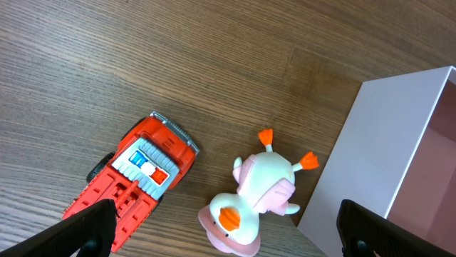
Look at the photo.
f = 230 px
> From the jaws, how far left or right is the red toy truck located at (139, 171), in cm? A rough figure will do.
left by 6 centimeters
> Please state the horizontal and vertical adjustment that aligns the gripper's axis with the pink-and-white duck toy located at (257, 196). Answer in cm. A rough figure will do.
right by 3 centimeters; down by 7 centimeters
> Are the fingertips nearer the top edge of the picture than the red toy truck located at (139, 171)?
no
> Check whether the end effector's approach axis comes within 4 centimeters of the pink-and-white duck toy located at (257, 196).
no
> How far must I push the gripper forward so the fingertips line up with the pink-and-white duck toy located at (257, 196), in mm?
89 millimeters
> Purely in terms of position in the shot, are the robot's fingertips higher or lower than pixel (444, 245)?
higher
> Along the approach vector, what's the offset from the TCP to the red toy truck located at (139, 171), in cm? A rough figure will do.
6 centimeters
